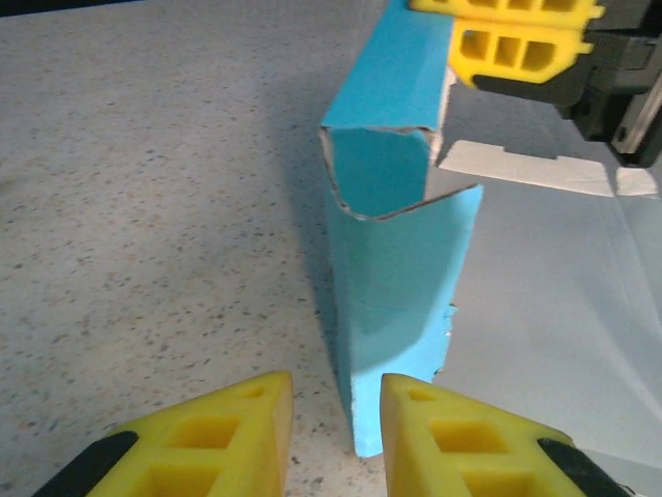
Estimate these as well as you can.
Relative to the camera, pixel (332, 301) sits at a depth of 215 millimetres.
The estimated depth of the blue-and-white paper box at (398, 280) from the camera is 89 millimetres.
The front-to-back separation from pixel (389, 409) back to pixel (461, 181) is 222 millimetres.
